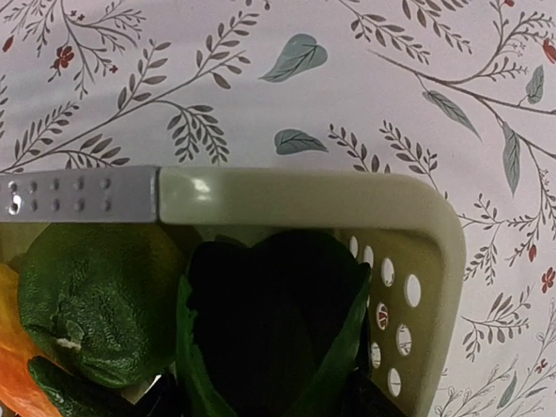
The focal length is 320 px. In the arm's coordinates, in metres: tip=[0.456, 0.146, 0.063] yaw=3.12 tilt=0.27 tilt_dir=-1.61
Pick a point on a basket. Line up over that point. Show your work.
Basket: at (396, 224)
Where the gripper would land: (260, 387)
Gap right in the picture ≈ 0.028 m
Gap up in the picture ≈ 0.057 m
Picture right, in the arm's axes = (cos(yaw), sin(yaw)) = (cos(3.12), sin(3.12)) = (-1.000, 0.022)
Picture up, in the arm's axes = (-sin(yaw), cos(yaw)) = (-0.022, -1.000)
Move = gap right × picture right + gap up × picture up = 0.028 × (-1.000, 0.022) + 0.057 × (-0.022, -1.000) = (-0.029, -0.056) m
Goal = tip + move = (0.456, 0.146) + (-0.029, -0.056) = (0.427, 0.090) m
Distance to move = √((-0.029)² + (-0.056)²) = 0.063 m
Lined up to begin with (within 0.02 m)? 0.063 ≥ 0.02, so no
